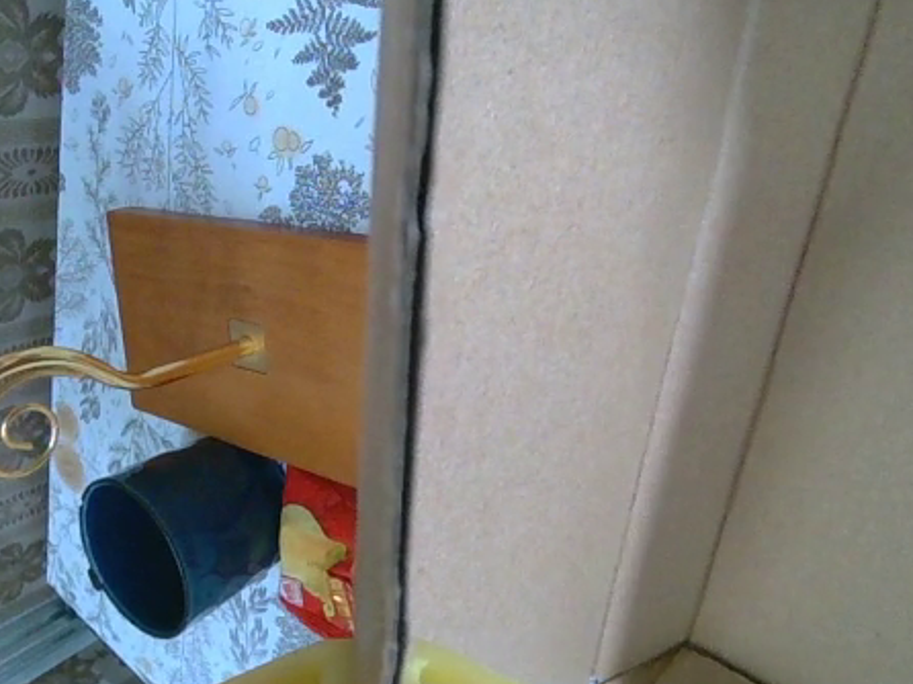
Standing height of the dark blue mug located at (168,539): 87 mm
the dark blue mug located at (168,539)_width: 81 mm
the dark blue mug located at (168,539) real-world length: 114 mm
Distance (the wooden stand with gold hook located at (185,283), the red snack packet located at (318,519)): 142 mm
